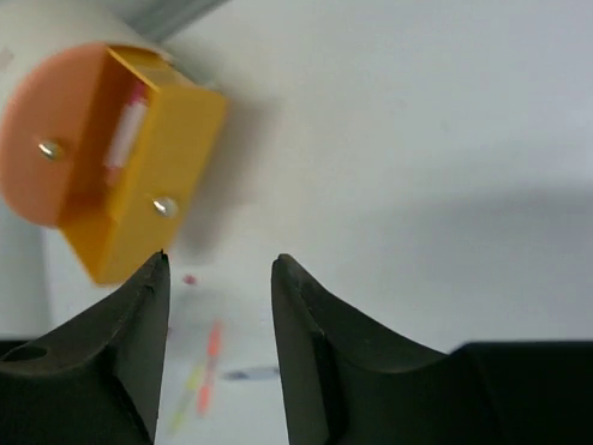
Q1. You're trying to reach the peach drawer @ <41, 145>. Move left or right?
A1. left

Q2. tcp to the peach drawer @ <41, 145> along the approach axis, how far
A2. 25.5 cm

